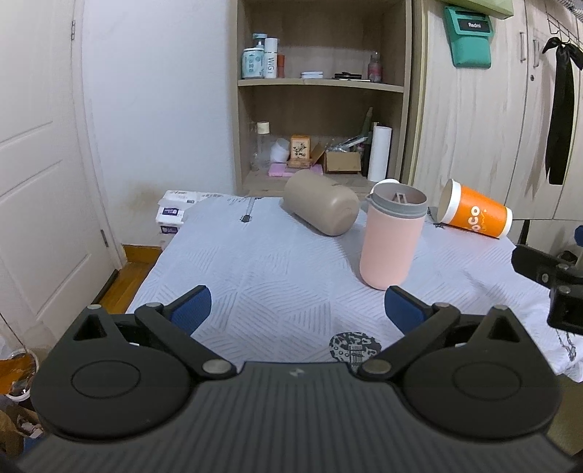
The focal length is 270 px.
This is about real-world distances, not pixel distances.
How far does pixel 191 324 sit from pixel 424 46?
76.3 cm

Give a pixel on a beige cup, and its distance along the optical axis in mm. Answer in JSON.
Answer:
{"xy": [321, 207], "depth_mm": 374}

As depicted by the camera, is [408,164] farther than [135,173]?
No

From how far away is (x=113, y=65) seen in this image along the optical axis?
884mm

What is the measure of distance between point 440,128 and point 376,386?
75.4cm

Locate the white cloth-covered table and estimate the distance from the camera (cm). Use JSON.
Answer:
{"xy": [255, 277], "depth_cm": 31.8}

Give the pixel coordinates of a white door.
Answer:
(36, 163)

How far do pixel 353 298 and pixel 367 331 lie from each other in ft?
0.156

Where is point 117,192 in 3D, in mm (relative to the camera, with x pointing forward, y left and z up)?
(1205, 927, 162)

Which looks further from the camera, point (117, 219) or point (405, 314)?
point (117, 219)

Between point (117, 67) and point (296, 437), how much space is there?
55.05 inches

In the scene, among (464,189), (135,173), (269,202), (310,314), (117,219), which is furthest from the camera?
(117,219)

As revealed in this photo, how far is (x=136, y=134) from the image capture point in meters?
1.062

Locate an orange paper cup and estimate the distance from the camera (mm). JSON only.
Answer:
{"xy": [474, 214], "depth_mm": 387}

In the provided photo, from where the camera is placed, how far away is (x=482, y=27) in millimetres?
430

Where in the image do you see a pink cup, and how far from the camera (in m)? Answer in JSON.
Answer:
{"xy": [390, 242], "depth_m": 0.265}

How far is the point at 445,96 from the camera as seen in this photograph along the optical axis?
58.5 centimetres

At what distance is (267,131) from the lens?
863mm

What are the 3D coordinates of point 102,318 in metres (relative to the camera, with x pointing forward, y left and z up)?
(0.073, 0.066, -0.033)

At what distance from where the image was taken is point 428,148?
661mm

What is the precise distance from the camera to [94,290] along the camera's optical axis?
3.646ft

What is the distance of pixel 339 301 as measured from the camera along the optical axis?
287 mm
